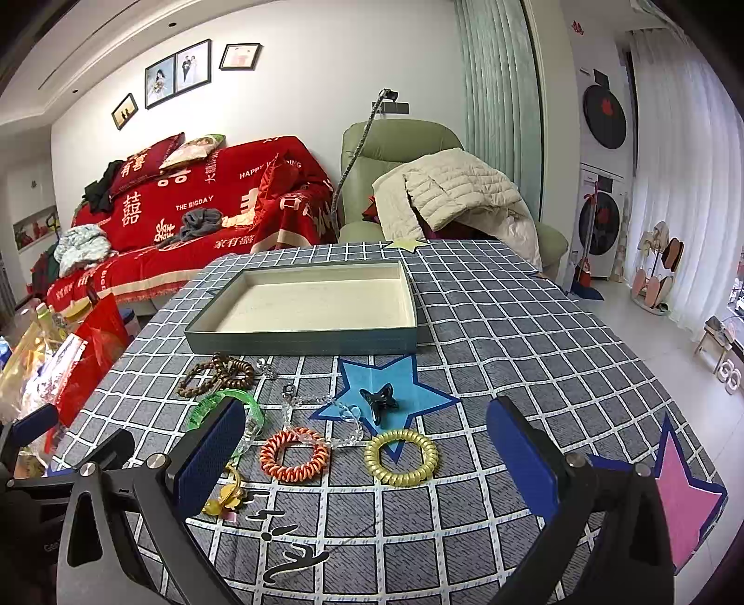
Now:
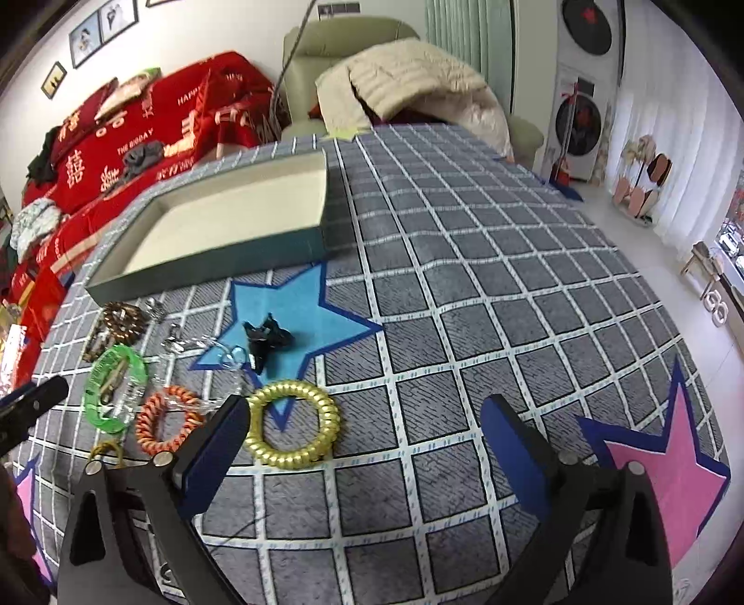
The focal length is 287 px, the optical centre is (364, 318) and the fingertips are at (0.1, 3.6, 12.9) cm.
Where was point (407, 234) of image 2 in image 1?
[469, 338]
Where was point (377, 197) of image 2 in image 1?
[444, 307]
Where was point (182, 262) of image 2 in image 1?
[287, 336]
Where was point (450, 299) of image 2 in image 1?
[502, 383]
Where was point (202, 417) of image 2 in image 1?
[332, 451]
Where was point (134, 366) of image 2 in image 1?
[253, 409]
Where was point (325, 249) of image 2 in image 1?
[415, 346]
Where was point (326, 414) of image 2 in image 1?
[429, 450]
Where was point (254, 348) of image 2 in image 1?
[375, 407]
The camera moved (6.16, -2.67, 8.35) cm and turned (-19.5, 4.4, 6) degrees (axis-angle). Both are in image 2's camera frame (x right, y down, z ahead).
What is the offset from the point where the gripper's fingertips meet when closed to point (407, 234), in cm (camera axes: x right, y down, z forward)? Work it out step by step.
In image 1: (469, 338)
Lens distortion: too large to triangulate
Depth by eye ≈ 24.7 cm
Right of the camera ≈ 3.8 cm
Down from the camera ≈ -7.5 cm
From the fingertips = (right, down, depth) - fingertips = (3.8, -7.5, 24.7) - (0.1, 3.6, 12.9) = (3.7, -11.1, 11.8) cm
Would closing now pinch that exact spot? no
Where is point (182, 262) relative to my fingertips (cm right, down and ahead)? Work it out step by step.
In image 1: (287, 336)
Lens distortion: too large to triangulate
Depth by eye ≈ 20.9 cm
Right of the camera ≈ -15.7 cm
Down from the camera ≈ -4.8 cm
From the fingertips = (right, down, depth) - fingertips = (-15.7, -4.8, 20.9) - (0.1, 3.6, 12.9) = (-15.8, -8.4, 8.0) cm
Would closing now pinch that exact spot? no
